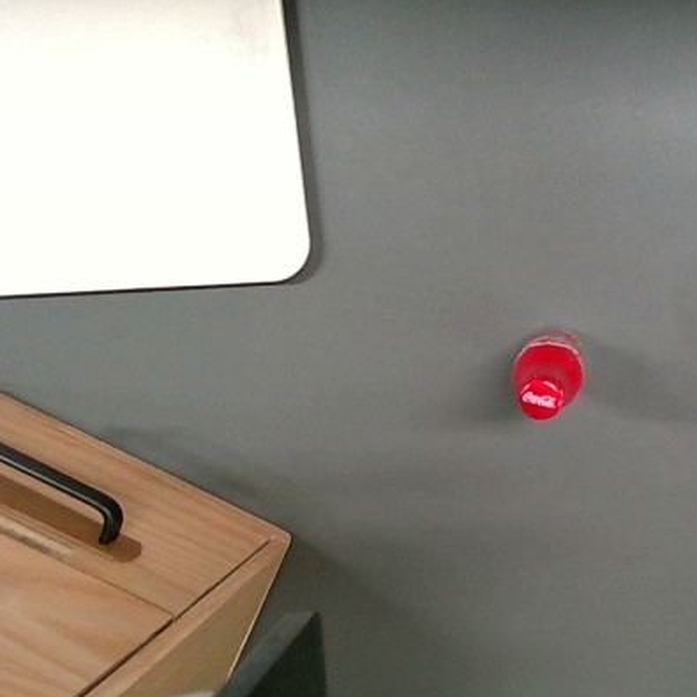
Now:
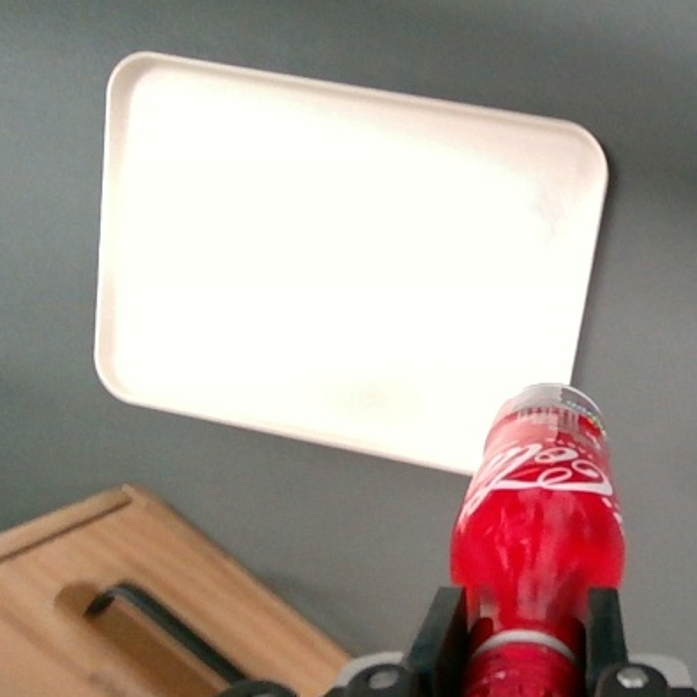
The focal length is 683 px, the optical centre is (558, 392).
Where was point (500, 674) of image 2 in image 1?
moved
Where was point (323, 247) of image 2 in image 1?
[65, 119]
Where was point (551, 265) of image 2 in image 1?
[261, 80]
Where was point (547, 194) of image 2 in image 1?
[237, 17]
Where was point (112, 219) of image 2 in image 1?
out of view
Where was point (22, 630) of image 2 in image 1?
out of view
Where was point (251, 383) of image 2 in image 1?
[44, 260]
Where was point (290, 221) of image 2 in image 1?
[28, 102]
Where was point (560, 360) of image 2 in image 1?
[295, 164]
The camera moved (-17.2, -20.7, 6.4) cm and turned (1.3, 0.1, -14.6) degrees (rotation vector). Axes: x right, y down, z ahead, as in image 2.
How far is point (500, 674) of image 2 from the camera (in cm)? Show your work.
In image 1: it moved, so can't triangulate
Estimated depth ≈ 12.5 cm
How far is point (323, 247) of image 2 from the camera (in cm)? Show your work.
In image 1: (65, 119)
Lens distortion: small
With the camera's turn undone = (65, 119) rotated by (-1.3, -0.1, 14.6) degrees = (151, 22)
Shift in y = 22 - 247 = -225 px
Pixels from centre = 22 - 392 = -370 px
Depth = (focal length · move down - pixels from centre · move ahead) / shift = (683 · (-20.7) - (-370) · 6.4) / (-225) = (-14138.1 - (-2368)) / (-225) = -11770.1 / (-225) = 52.3 cm
